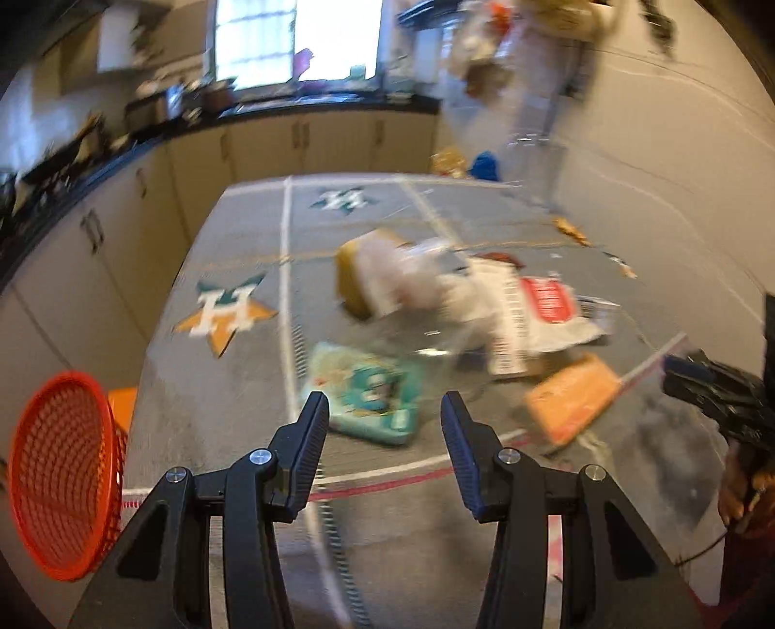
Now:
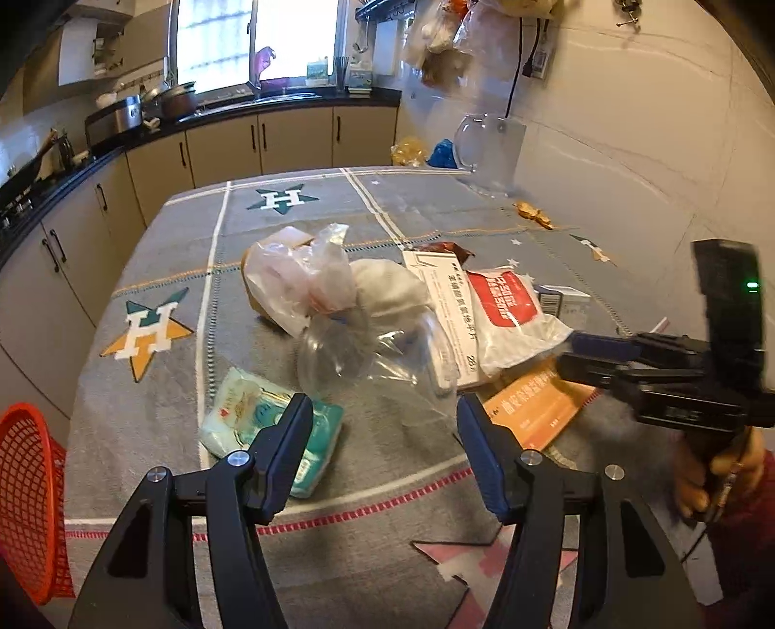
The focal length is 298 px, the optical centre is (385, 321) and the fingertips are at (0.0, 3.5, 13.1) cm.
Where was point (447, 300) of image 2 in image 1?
[503, 302]
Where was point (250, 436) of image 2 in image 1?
[352, 399]
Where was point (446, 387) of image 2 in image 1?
[502, 374]
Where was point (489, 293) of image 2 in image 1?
[538, 297]
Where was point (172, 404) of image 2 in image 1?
[258, 378]
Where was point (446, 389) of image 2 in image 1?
[501, 376]
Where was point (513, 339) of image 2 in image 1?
[556, 337]
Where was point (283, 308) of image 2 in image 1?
[378, 299]
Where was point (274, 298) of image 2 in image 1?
[372, 290]
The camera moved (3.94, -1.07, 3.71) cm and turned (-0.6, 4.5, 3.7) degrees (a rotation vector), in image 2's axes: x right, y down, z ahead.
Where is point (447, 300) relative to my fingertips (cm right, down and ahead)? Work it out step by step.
Same point in image 1: (503, 302)
Lens distortion: too large to triangulate
Depth ≈ 21.7 cm
Right of the camera = (x - centre x) * depth / focal length = (447 - 385) * 21.7 / 298 = 4.5 cm
Down from the camera = (y - centre y) * depth / focal length = (300 - 321) * 21.7 / 298 = -1.5 cm
From the fingertips = (right, down, depth) - fingertips = (4.5, -1.5, 21.7) - (0.0, 3.5, 13.1) = (4.5, -5.0, 8.6) cm
Between the fingers? no
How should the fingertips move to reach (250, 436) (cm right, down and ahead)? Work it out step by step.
Same point in image 1: (352, 399)
Lens distortion: too large to triangulate
Depth ≈ 14.3 cm
Right of the camera ≈ -7.4 cm
Down from the camera ≈ 6.3 cm
From the fingertips = (right, down, depth) - fingertips = (-7.4, 6.3, 14.3) - (0.0, 3.5, 13.1) = (-7.4, 2.8, 1.2) cm
Between the fingers? no
